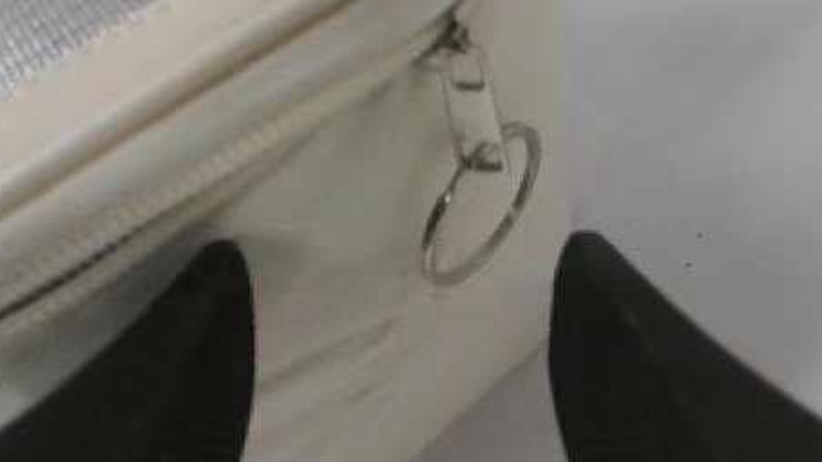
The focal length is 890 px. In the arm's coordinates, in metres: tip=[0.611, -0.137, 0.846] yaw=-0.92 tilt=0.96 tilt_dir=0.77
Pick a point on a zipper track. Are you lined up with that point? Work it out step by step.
Zipper track: pixel (192, 180)
Going straight down, the gripper lands at: (475, 453)
Gap right in the picture ≈ -0.020 m
Gap up in the picture ≈ 0.009 m
Picture right, in the arm's axes = (cos(yaw), sin(yaw)) = (cos(-0.92), sin(-0.92)) = (0.606, -0.796)
Picture up, in the arm's axes = (-sin(yaw), cos(yaw)) = (0.796, 0.606)
Move = gap right × picture right + gap up × picture up = -0.020 × (0.606, -0.796) + 0.009 × (0.796, 0.606) = (-0.005, 0.021) m
Target = tip + move = (0.611, -0.137) + (-0.005, 0.021) = (0.606, -0.116) m
Length of the move = √((-0.005)² + 0.021²) = 0.022 m
Lined up (within 0.02 m)? 0.022 ≥ 0.02, so no
